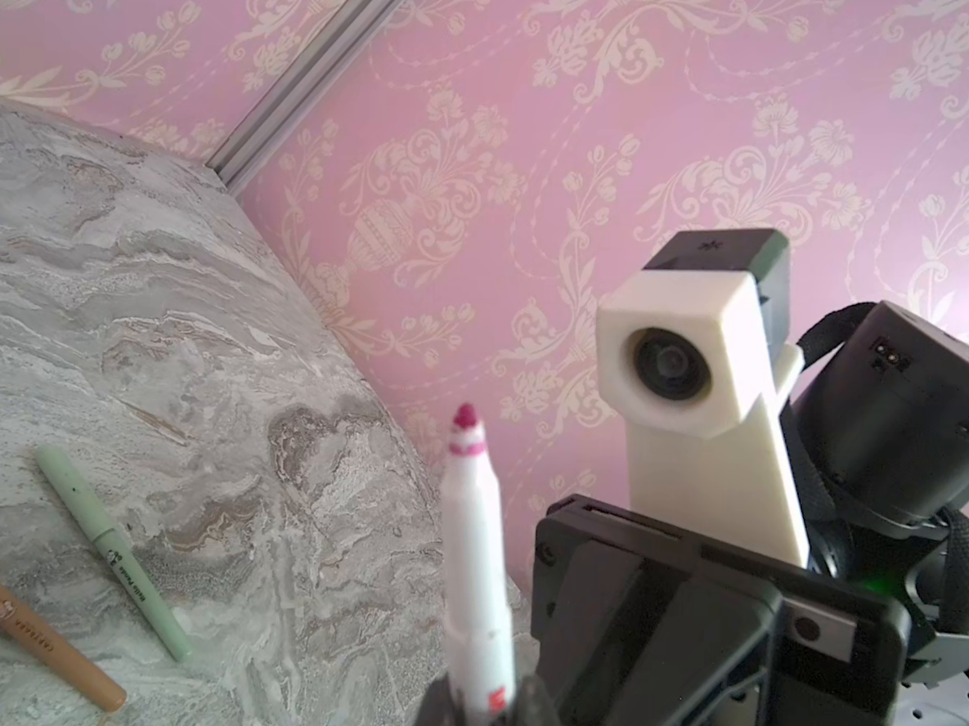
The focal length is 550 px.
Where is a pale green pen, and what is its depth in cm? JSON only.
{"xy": [66, 479], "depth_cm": 30.8}
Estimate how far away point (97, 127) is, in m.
0.59
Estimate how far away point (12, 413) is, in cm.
31.8
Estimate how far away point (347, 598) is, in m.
0.45
